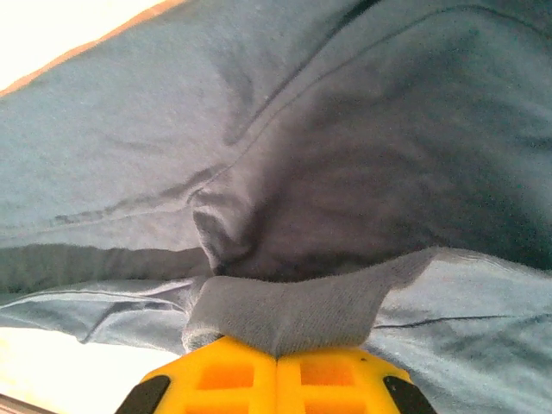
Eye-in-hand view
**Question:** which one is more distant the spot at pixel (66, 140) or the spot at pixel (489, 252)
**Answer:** the spot at pixel (66, 140)

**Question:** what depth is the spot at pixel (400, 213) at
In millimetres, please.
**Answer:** 169 mm

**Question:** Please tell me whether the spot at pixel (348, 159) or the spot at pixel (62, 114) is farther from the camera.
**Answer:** the spot at pixel (62, 114)

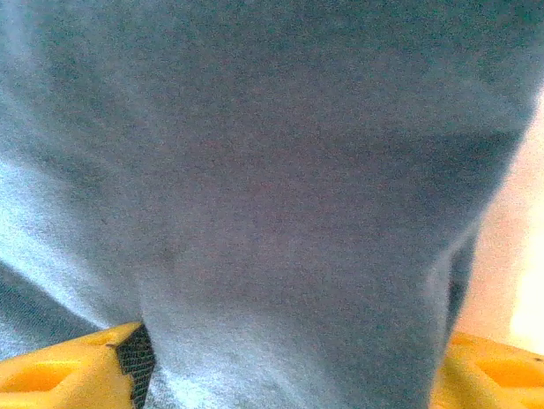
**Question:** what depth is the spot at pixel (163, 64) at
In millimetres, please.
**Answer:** 88 mm

